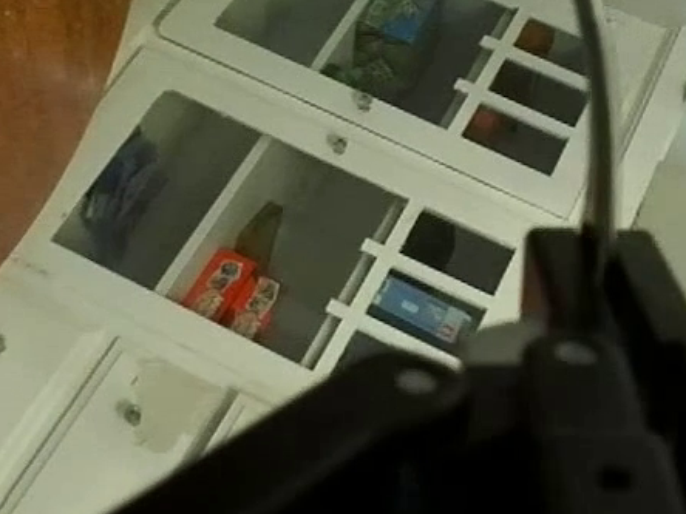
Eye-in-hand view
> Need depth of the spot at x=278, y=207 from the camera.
I'd estimate 216.2 cm.
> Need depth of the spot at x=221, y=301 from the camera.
I'd estimate 203.4 cm.
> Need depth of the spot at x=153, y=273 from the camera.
I'd estimate 209.8 cm.
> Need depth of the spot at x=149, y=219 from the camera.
I'd estimate 217.0 cm.
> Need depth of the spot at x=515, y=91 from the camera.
I'd estimate 219.7 cm.
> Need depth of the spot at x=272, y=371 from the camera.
I'd estimate 187.5 cm.
